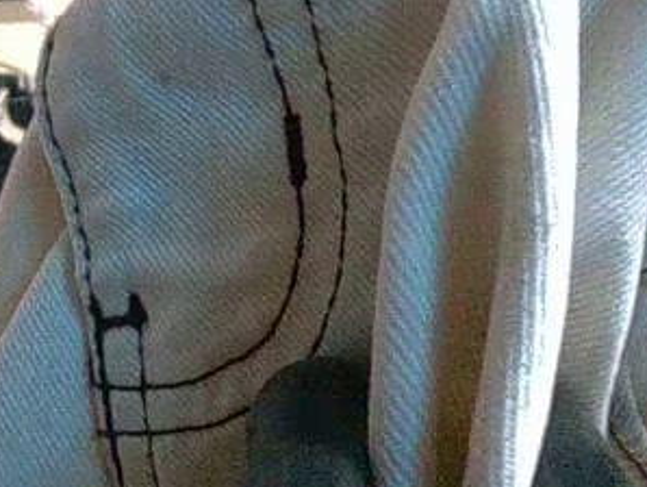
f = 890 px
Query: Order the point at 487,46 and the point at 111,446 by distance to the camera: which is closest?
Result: point at 487,46
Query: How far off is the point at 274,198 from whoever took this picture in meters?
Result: 0.096
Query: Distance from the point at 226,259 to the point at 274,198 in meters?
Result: 0.009
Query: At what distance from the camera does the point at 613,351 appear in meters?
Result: 0.081
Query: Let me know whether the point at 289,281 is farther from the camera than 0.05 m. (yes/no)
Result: Yes
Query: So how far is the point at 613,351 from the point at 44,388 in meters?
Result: 0.064
